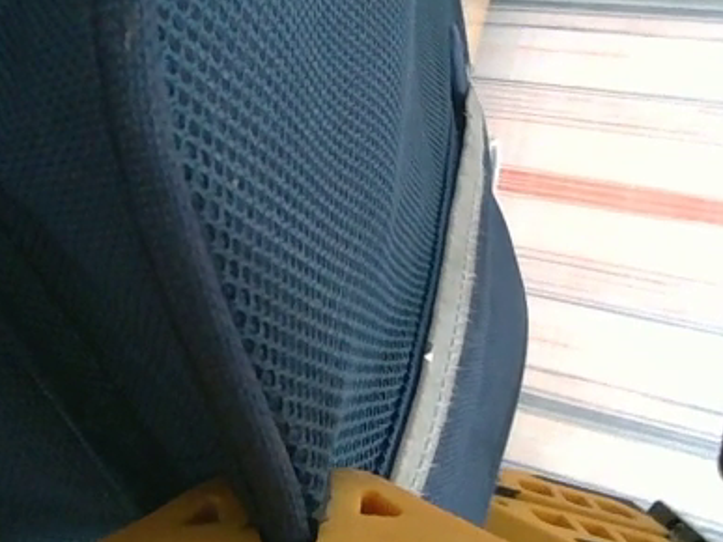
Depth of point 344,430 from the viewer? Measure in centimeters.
8.8

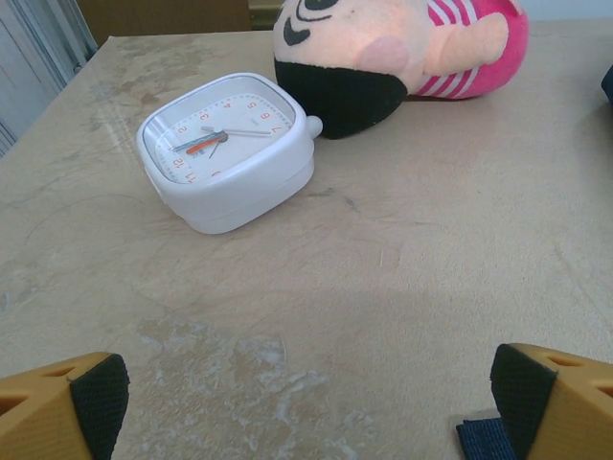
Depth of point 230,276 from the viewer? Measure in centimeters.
19.8

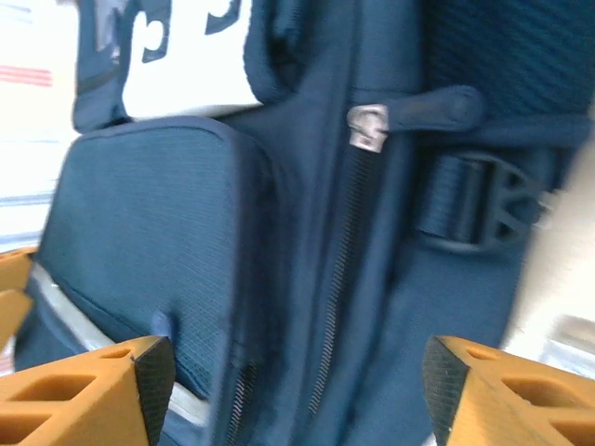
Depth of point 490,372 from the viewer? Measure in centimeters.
7.1

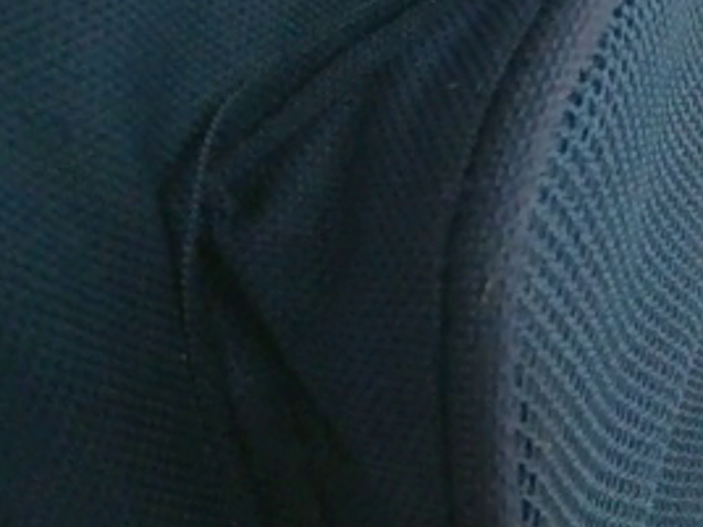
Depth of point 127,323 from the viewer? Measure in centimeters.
9.3

